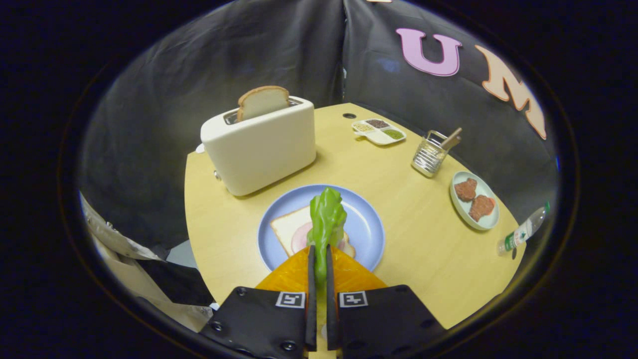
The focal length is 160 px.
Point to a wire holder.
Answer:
(430, 155)

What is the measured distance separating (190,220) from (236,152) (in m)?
0.227

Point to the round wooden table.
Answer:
(413, 239)

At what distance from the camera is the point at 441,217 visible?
290mm

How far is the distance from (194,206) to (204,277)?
0.197m

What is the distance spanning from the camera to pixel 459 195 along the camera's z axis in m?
0.306

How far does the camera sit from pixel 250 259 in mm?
231

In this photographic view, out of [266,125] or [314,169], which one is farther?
[314,169]

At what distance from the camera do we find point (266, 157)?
0.286 meters

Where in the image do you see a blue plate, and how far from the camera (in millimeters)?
(366, 219), 272 millimeters

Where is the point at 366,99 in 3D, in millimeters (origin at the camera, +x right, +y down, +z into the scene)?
(218, -503, 702)

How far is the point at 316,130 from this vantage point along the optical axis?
51.5 cm

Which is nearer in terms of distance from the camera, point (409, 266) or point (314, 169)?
point (409, 266)

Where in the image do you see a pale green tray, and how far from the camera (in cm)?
(461, 205), 26.8 cm

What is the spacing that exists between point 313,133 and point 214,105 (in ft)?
1.764

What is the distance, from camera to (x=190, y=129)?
490 millimetres

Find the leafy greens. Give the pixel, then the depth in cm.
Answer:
(326, 217), 14.9 cm

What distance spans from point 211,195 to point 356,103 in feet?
2.695

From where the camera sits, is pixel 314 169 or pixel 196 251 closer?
pixel 196 251

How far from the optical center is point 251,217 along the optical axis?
29.0 centimetres

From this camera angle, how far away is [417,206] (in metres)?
0.313

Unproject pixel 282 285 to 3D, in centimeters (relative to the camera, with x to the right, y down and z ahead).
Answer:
(-2.5, 7.0, 8.0)

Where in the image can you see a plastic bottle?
(523, 231)
